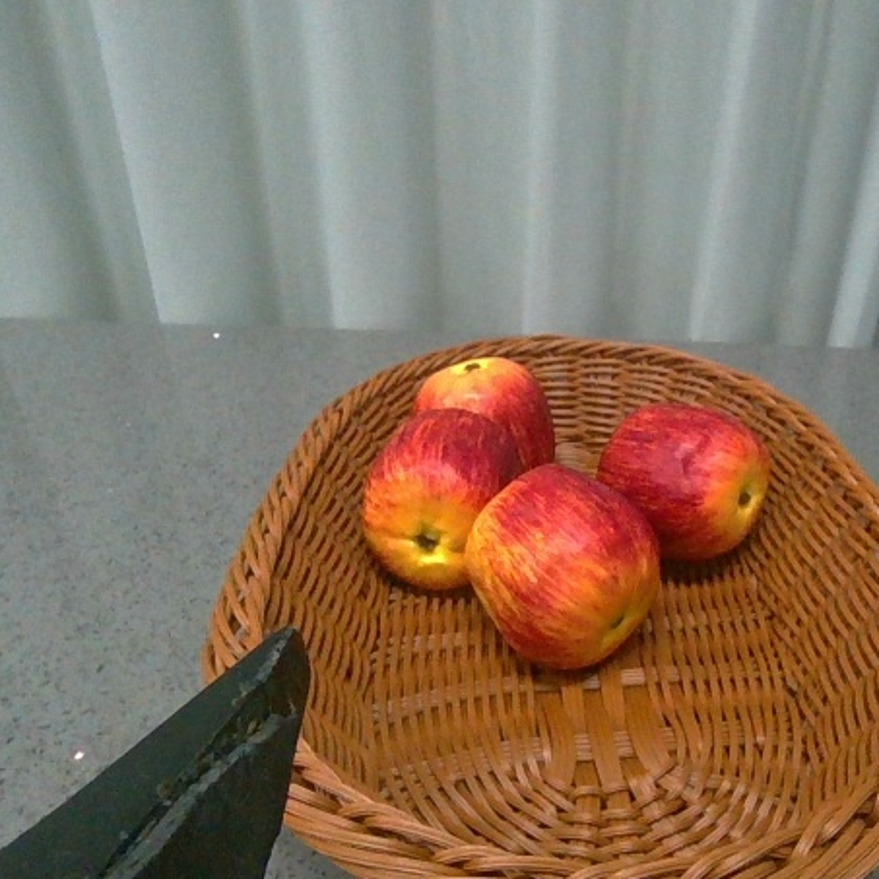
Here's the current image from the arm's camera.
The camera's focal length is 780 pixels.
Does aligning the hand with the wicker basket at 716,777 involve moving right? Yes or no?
yes
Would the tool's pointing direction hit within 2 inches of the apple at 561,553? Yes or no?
no
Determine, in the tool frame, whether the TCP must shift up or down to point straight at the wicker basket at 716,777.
down
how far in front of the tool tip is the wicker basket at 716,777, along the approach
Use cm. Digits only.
9.1
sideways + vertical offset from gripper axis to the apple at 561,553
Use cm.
0.5 left; 8.3 down
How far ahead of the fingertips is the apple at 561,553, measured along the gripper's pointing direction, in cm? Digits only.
13.5
